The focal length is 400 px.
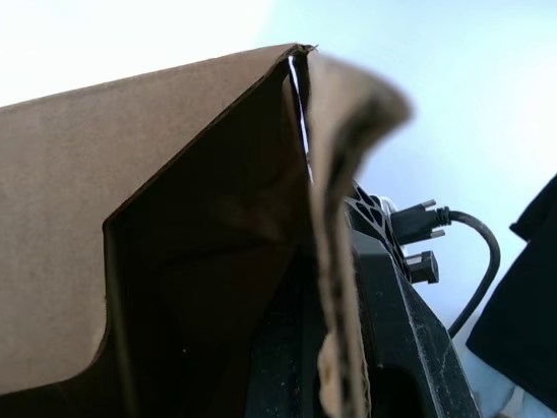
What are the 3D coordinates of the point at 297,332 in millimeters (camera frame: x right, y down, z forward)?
(3, 21, 68)

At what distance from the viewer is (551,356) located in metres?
0.832

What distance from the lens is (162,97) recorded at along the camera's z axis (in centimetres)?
6.8

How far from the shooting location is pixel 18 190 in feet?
0.224

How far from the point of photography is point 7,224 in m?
0.067

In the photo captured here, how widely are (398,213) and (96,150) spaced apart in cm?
20.6

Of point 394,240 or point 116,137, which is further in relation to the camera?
point 394,240

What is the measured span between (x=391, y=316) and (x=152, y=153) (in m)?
0.047

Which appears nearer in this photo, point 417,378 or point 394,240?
point 417,378

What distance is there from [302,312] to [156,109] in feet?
0.140

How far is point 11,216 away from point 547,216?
105.4 cm

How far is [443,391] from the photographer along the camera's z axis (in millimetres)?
59

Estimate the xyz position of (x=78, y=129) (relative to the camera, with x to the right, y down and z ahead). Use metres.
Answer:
(-0.034, -0.013, 0.069)

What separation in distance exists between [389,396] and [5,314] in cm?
6.1

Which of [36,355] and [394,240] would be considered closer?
[36,355]

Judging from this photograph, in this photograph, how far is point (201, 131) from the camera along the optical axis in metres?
0.065

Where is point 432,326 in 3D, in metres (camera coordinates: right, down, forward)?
(0.026, 0.020, 0.066)

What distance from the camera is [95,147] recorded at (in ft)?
0.221

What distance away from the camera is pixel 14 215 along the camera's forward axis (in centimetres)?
6.7

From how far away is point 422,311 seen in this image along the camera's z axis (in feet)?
0.224
